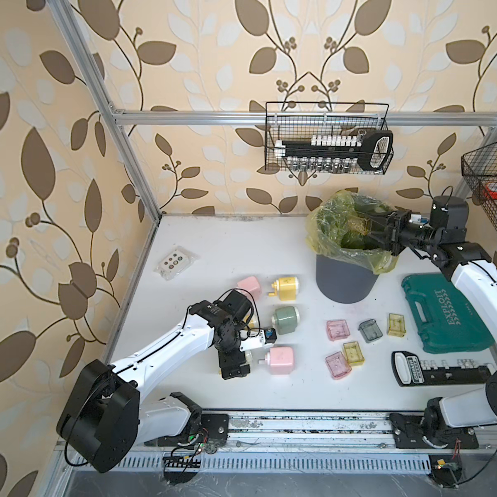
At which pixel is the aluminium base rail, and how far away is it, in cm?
(271, 431), 76.7 cm
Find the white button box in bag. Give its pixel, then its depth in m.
(177, 259), 1.051 m
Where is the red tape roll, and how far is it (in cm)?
(493, 191), 81.9 cm
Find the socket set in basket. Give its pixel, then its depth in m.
(372, 150), 0.850 m
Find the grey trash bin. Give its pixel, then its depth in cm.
(339, 282), 100.9 cm
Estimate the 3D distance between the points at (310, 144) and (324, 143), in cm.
4.1
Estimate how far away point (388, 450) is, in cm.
73.3
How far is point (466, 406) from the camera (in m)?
0.577
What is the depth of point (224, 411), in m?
0.792
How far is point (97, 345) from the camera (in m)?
0.903
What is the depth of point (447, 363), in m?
0.859
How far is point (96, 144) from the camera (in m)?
0.897
